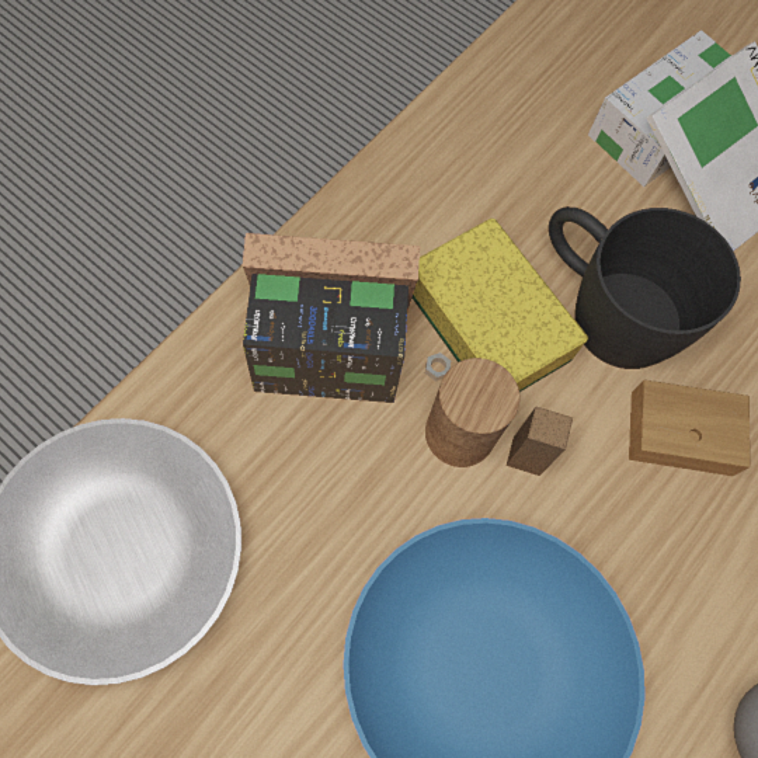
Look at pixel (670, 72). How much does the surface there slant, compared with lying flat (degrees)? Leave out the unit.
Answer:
0
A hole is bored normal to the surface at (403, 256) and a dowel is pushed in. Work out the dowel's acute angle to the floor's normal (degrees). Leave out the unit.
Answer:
11
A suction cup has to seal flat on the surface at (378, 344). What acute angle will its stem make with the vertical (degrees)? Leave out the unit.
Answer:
0
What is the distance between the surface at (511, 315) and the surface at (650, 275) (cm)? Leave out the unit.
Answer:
11.9
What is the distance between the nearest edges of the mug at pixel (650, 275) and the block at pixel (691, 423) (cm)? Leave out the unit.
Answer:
1.2
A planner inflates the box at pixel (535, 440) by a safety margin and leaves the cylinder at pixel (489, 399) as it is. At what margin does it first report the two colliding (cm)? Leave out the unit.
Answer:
1.1
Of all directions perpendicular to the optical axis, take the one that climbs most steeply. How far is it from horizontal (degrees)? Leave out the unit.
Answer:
21
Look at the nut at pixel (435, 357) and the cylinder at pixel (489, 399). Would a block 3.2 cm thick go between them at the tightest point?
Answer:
no
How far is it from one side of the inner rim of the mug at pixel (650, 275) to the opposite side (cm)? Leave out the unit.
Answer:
8.4
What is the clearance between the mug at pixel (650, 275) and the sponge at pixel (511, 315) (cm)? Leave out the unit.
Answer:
0.6
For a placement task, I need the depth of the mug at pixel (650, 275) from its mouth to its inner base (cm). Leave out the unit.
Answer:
7.3
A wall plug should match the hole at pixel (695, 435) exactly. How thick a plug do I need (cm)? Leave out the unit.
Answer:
0.8
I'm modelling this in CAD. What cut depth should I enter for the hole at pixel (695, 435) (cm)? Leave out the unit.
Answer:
0.5
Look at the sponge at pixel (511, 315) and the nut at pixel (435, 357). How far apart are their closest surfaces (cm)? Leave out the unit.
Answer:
0.6
